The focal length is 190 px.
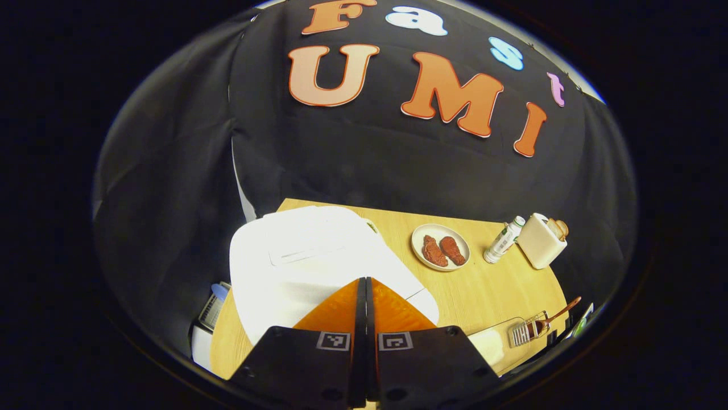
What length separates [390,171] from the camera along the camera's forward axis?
0.66m

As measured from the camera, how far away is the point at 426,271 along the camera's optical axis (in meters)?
0.44

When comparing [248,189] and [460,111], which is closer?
[460,111]

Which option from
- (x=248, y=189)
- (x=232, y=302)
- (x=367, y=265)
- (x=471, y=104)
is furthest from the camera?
(x=248, y=189)

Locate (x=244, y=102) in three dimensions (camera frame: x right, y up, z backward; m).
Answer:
(-0.496, 0.481, -0.509)

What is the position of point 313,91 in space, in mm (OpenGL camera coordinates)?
(-180, 453, -498)

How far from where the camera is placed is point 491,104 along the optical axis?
44.6 cm

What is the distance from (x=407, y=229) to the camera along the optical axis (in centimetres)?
59.6

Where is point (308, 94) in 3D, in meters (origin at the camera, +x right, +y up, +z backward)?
(-0.200, 0.446, -0.505)

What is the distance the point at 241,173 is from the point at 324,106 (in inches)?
21.23

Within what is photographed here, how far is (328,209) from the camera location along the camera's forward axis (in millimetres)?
271

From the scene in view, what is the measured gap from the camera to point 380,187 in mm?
703

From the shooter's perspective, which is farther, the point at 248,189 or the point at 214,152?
the point at 248,189

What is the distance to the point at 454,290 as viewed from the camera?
0.38 m

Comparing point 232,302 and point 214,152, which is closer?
point 232,302

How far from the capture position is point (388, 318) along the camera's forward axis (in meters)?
0.09

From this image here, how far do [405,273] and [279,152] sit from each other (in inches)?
27.31

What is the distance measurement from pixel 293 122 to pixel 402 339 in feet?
2.38

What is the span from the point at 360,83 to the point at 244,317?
0.69 metres

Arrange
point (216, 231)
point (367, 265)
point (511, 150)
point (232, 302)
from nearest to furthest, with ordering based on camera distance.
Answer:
1. point (367, 265)
2. point (232, 302)
3. point (511, 150)
4. point (216, 231)

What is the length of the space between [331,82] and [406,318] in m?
0.69

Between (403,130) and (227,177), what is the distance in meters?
0.78

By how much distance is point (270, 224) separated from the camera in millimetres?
231
